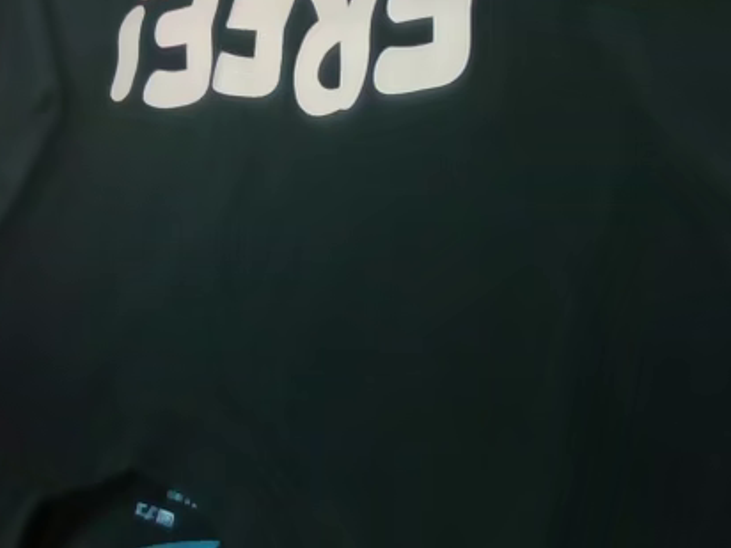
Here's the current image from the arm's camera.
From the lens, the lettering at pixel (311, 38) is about 34.1 centimeters away.
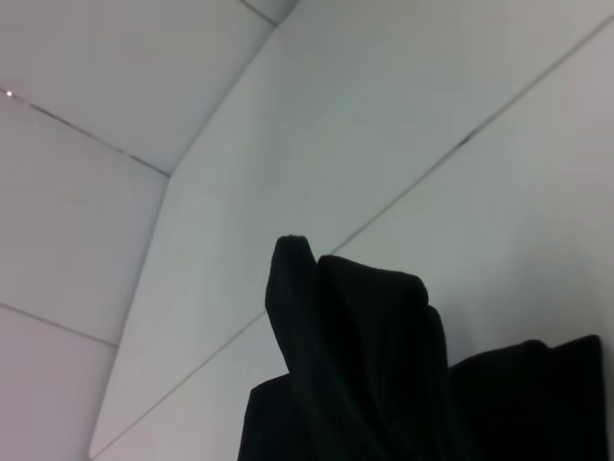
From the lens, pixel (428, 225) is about 36.6 centimeters away.
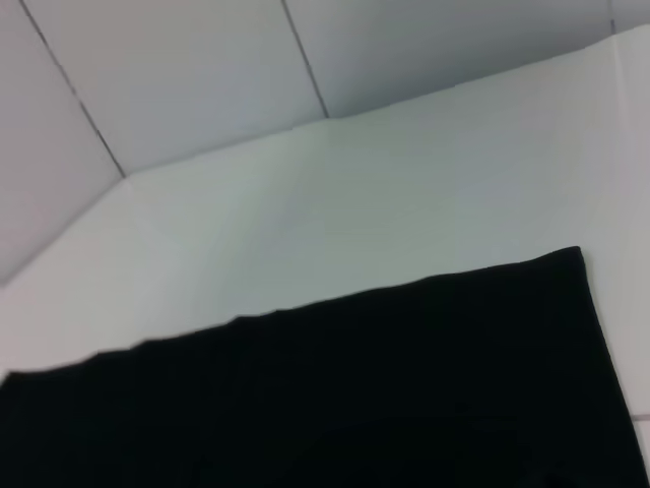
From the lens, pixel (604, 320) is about 36.8 centimeters away.
